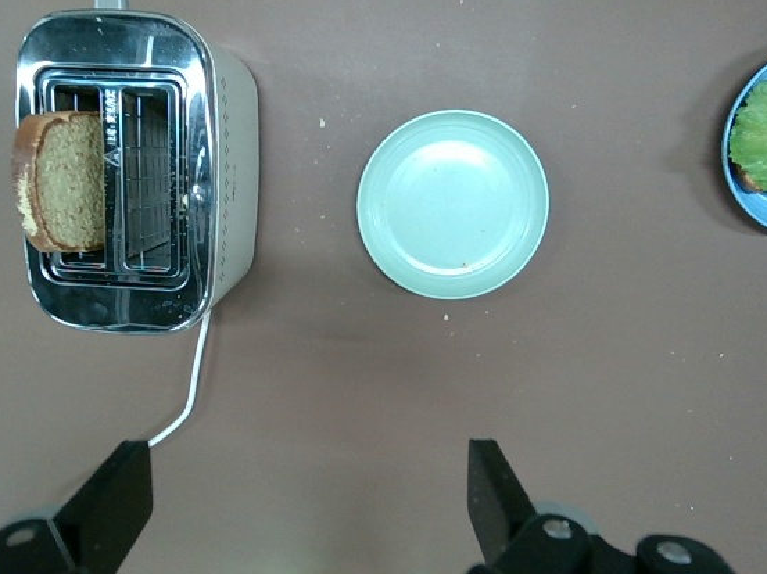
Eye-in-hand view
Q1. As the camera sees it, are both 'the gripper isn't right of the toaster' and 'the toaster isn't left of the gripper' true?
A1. No

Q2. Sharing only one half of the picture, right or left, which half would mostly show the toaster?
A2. Left

